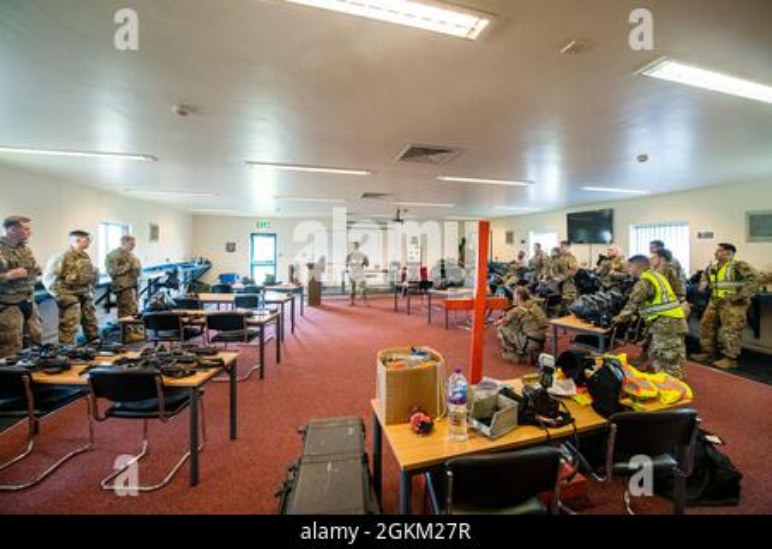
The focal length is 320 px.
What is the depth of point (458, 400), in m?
1.45
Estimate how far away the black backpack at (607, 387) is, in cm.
170.8
